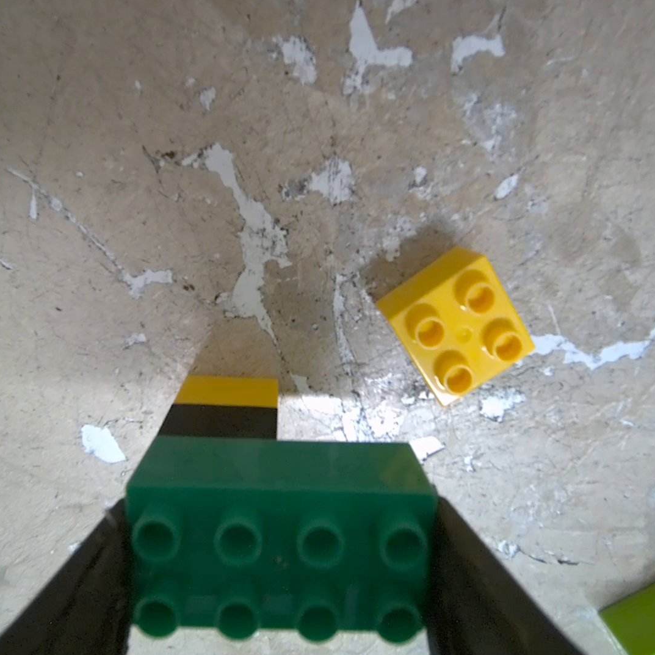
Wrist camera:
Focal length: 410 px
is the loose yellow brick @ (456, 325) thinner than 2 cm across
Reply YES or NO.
NO
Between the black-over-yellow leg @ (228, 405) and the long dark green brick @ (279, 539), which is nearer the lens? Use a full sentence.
Comparing how far the long dark green brick @ (279, 539) and the black-over-yellow leg @ (228, 405) are from the camera, the nearer is the long dark green brick.
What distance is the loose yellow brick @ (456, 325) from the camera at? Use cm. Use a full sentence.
The loose yellow brick @ (456, 325) is at a depth of 11.8 cm.
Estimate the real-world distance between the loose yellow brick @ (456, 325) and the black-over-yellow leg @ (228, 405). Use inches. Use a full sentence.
Measured in 3D, the distance from the loose yellow brick @ (456, 325) to the black-over-yellow leg @ (228, 405) is 2.7 in.
